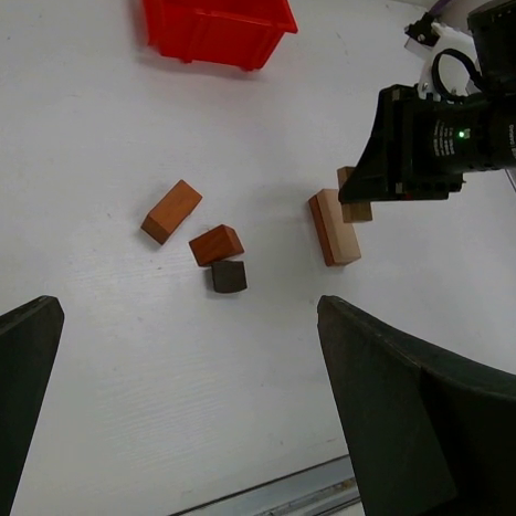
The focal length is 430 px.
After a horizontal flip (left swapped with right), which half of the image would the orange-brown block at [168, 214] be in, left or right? right
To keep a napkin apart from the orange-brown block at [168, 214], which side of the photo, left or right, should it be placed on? right
